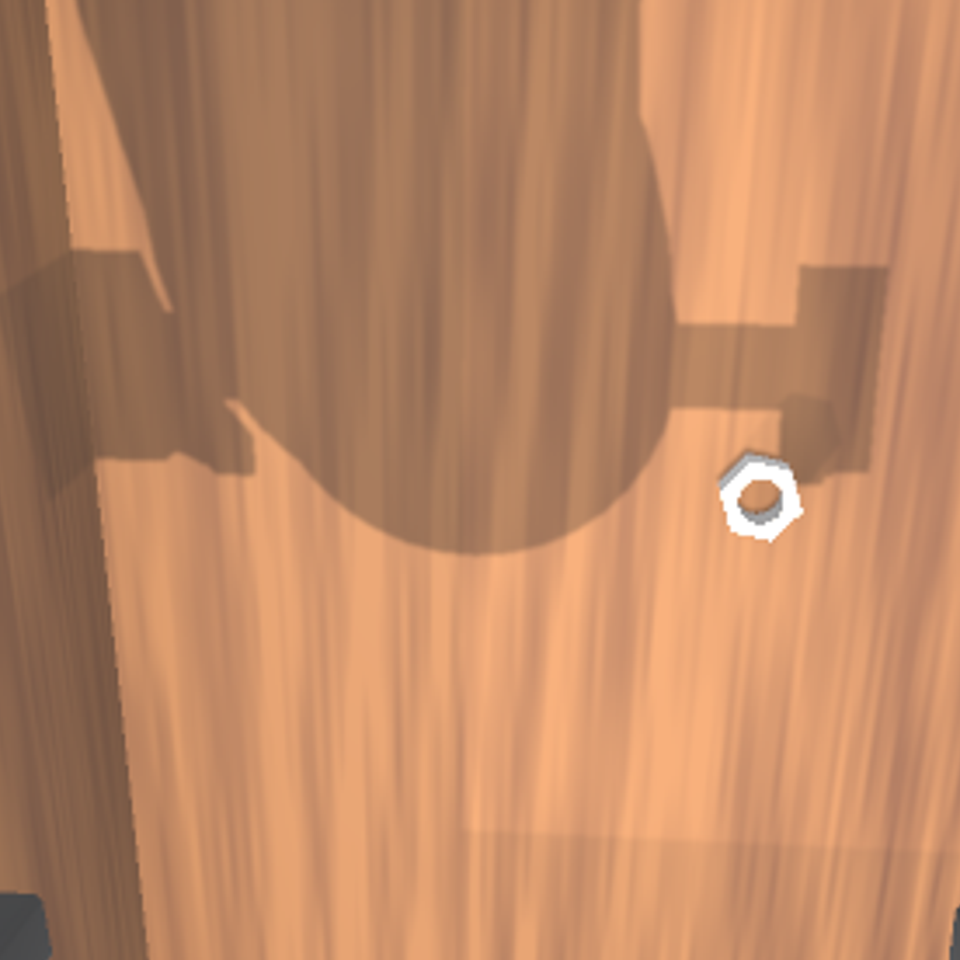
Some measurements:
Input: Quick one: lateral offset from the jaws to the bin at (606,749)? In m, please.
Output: 0.008m right
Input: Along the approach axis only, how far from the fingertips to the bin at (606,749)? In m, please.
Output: 0.121m
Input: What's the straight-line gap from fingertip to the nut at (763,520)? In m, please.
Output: 0.122m
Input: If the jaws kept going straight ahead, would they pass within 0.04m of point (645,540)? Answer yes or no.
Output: yes
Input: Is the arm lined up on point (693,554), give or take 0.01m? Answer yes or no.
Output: no
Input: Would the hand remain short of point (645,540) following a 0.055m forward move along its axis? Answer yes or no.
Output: yes
